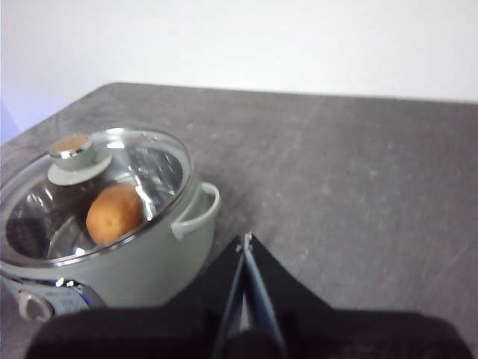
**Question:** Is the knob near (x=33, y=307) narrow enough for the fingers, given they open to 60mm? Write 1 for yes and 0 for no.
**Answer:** 1

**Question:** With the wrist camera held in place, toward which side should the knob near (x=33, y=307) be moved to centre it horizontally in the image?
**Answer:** right

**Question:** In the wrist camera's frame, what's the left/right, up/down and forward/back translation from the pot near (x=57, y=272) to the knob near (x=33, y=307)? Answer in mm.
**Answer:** left: 31mm; down: 37mm; forward: 15mm

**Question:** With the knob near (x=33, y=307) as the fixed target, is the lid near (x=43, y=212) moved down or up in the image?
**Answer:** down

